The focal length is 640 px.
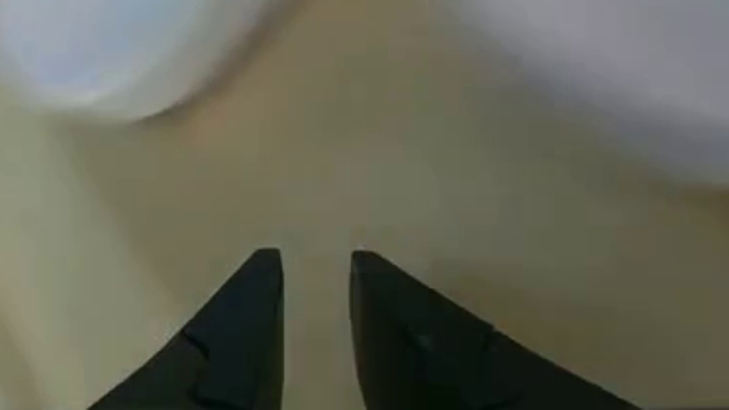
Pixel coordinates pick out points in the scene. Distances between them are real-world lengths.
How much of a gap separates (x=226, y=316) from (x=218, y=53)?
0.289ft

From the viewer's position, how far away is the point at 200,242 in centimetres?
15.1

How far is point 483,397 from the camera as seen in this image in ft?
0.216

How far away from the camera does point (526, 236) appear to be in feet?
0.399

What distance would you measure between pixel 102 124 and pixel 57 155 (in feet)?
0.063

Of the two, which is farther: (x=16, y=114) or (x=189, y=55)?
(x=16, y=114)

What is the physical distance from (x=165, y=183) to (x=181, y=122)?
0.016 meters

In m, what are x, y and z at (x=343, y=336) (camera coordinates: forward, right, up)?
(0.134, -0.005, -0.027)

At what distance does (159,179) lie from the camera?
0.519ft

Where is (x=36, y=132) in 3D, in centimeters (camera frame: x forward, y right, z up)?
(18.0, -9.9, 2.2)

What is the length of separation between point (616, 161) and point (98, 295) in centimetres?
12.6

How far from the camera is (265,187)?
145 millimetres

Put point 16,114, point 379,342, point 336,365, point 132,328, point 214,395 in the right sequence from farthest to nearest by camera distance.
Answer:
point 16,114 > point 132,328 > point 336,365 > point 379,342 > point 214,395

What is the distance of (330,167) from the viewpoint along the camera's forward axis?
13.9cm

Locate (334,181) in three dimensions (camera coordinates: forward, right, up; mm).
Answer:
(138, -7, 5)

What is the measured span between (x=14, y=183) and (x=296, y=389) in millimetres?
111

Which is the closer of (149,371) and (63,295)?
(149,371)

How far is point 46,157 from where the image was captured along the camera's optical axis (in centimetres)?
17.7

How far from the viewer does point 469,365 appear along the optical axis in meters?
0.072

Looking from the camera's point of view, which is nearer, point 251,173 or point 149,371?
point 149,371

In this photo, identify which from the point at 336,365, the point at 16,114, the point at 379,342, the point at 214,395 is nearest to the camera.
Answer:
the point at 214,395

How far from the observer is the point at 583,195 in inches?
4.66

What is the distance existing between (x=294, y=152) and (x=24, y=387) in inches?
4.15
